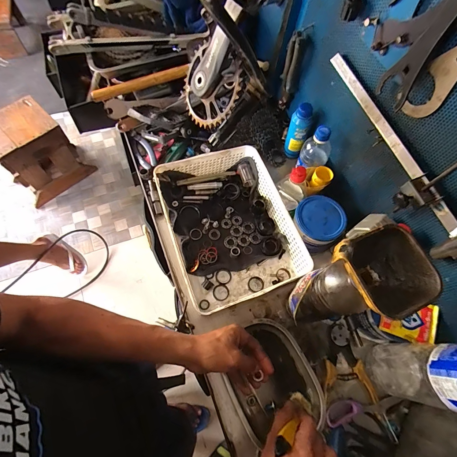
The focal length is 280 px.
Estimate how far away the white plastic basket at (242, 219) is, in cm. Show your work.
Edge pixels: (203, 154), (255, 297)
Physical span ≈ 33.6 cm
Span in pixels = sqrt((255 - 203)^2 + (297 - 154)^2) = 152 px
Distance from the camera = focal length * physical span / span in pixels = 280 * 33.6 / 152 = 61.9 cm
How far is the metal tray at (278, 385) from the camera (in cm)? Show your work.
Edge pixels: (267, 319), (318, 428)
Physical span ≈ 22.8 cm
Span in pixels = sqrt((318 - 267)^2 + (428 - 319)^2) = 120 px
Distance from the camera = focal length * physical span / span in pixels = 280 * 22.8 / 120 = 53.2 cm
